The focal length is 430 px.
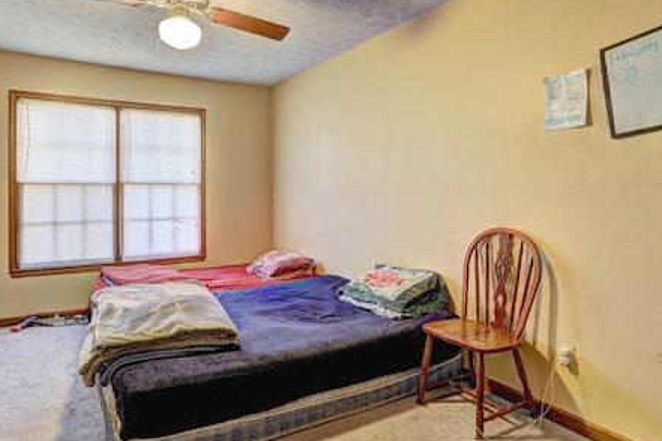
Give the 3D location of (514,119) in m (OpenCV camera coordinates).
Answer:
(1.07, -0.60, 2.55)

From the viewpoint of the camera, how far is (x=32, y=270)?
4.01 metres

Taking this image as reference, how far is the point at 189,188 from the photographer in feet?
15.8

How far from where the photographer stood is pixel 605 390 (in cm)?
221

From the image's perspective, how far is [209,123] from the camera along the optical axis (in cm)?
483

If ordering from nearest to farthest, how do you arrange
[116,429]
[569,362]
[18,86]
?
1. [116,429]
2. [569,362]
3. [18,86]

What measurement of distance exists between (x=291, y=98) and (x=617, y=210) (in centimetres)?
346

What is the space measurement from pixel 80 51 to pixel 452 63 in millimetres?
3234

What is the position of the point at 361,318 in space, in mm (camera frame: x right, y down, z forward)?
(190, 629, 2870)

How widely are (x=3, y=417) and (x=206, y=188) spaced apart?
2.92m

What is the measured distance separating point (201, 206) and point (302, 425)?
10.3ft

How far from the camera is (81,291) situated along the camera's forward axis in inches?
168

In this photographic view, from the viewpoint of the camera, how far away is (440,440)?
2250 mm

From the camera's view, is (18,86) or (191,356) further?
(18,86)

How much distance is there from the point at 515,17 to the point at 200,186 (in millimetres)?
3583

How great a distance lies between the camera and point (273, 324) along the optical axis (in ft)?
8.92

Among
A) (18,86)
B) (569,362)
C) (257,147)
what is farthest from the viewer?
(257,147)

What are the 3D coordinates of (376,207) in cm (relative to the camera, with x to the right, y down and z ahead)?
(37, -12, 364)

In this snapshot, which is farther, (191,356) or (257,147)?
(257,147)

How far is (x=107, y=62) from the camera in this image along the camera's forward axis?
404cm

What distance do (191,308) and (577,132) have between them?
2265 millimetres

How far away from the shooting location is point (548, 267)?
243cm

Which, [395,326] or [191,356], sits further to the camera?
[395,326]
